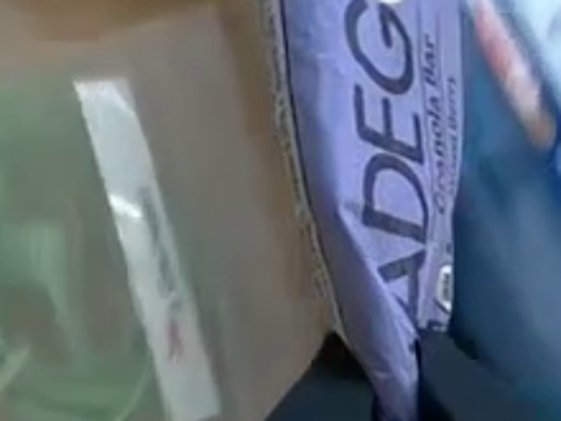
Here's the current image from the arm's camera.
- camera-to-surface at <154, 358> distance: 7.1 inches
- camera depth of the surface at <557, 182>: 6.2 inches
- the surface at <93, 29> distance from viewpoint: 7.7 inches
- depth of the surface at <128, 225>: 7.4 inches
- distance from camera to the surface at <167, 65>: 7.8 inches
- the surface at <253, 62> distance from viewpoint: 8.0 inches
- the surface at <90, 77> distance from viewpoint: 7.6 inches
